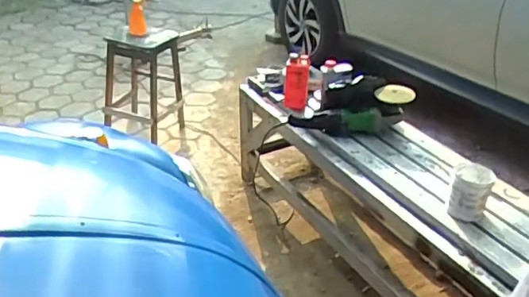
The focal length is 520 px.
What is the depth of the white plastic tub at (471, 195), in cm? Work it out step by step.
Edges: (479, 163), (457, 219)
Actual size ≈ 16.8 cm
Apparent size = √((479 − 457)² + (219 − 163)²) = 60 px
Depth = focal length × actual size ÷ apparent size = 520 × 16.8 ÷ 60 = 145.6 cm
